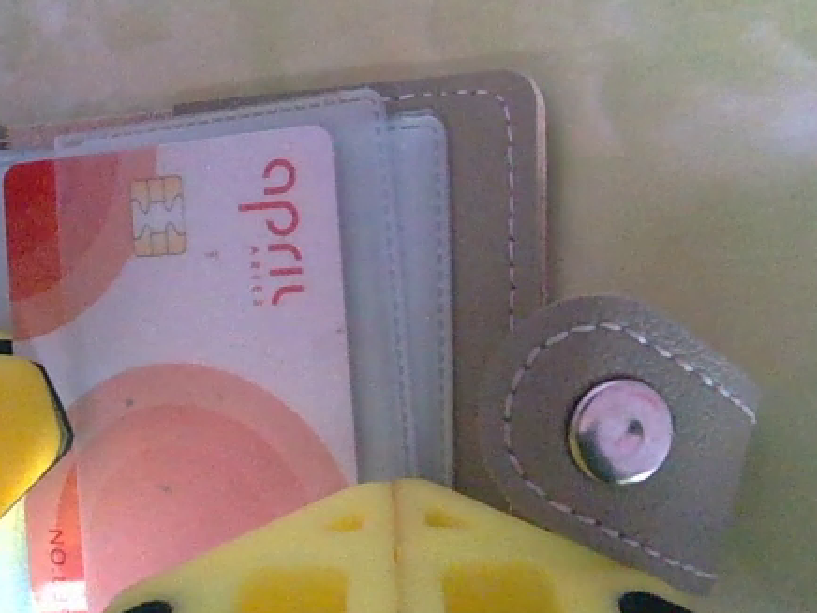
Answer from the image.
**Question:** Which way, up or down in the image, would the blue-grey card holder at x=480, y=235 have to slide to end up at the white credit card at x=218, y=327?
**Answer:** Down.

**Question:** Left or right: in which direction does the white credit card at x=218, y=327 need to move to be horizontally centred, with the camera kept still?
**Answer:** Right.

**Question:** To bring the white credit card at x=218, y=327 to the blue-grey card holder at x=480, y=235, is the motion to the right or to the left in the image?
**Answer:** Right.

